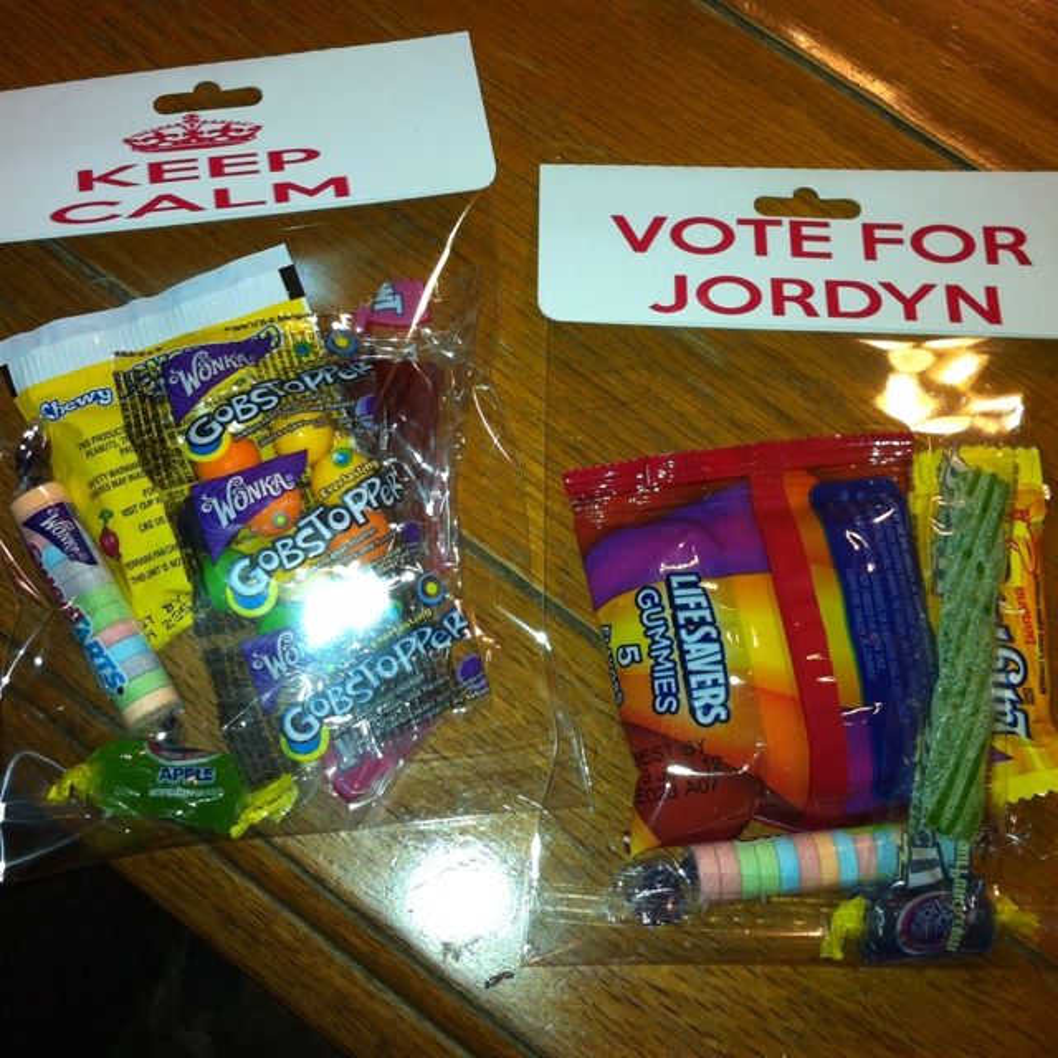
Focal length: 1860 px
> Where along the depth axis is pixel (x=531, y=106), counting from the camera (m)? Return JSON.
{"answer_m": 0.419}
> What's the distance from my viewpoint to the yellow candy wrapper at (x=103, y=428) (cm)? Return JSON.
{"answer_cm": 38.5}
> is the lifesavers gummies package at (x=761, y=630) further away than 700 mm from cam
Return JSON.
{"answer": false}
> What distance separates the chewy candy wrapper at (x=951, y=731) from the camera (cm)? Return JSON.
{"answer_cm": 35.8}
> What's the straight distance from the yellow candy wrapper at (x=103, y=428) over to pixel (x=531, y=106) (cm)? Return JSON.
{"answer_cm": 12.1}
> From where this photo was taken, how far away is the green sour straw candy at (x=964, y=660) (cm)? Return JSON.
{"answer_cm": 36.0}
